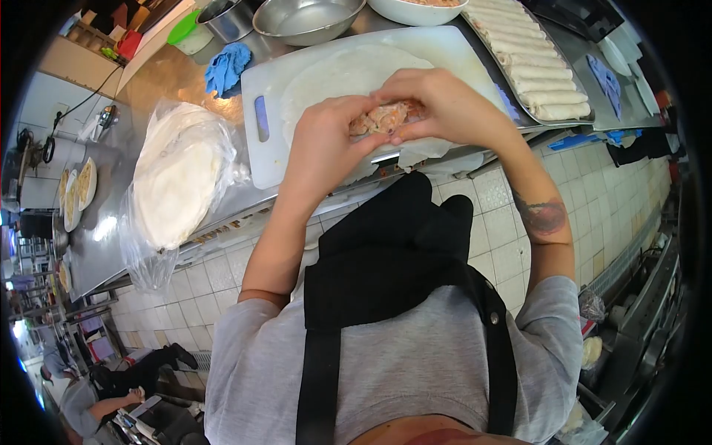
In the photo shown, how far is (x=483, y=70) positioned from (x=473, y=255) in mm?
988

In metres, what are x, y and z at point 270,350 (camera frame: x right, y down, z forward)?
(-0.070, 0.108, 0.178)

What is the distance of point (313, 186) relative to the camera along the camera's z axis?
0.212 meters

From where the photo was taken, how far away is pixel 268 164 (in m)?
0.267

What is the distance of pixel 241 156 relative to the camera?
28.9cm

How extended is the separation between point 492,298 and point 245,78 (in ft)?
1.458

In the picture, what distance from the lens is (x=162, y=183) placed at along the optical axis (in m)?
0.296

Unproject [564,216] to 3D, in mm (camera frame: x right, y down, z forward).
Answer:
(282, -19, 195)

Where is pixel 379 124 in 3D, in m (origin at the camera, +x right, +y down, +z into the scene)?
(0.037, -0.122, 0.238)

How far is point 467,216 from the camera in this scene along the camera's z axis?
63.5 centimetres

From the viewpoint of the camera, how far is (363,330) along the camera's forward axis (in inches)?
7.54

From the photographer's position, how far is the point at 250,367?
0.164 m

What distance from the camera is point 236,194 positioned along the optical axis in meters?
0.300

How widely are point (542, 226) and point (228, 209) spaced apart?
0.436 metres

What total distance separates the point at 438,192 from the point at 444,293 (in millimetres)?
963

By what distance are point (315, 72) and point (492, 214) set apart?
117.1 cm

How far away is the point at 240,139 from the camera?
28.4cm
